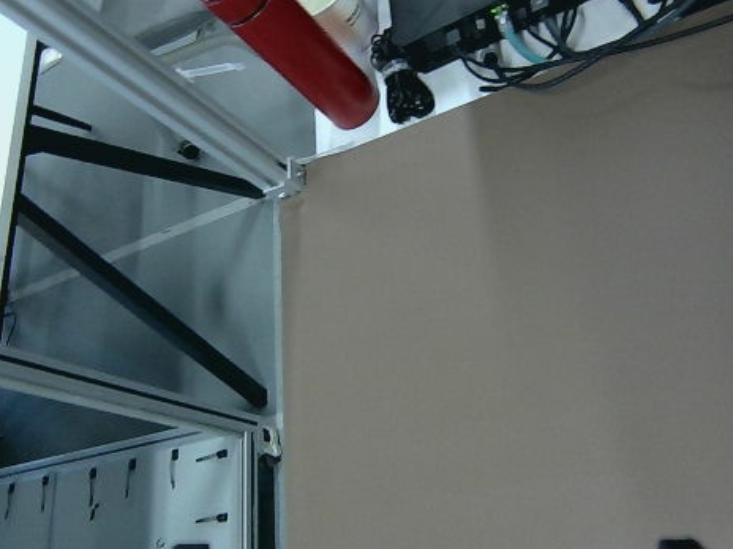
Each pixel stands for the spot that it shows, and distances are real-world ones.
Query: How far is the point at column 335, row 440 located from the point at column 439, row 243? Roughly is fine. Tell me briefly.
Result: Roughly 8 in.
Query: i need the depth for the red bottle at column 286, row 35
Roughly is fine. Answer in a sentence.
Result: I'd say 26 in.
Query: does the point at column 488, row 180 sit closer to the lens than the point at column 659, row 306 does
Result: No
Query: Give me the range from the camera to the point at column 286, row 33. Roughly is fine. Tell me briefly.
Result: 26 in.
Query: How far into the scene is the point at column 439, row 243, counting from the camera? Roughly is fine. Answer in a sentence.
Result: The point at column 439, row 243 sits about 26 in away.
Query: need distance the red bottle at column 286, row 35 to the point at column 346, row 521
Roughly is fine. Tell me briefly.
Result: Looks like 17 in.
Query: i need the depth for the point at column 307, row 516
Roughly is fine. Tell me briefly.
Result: Around 25 in.
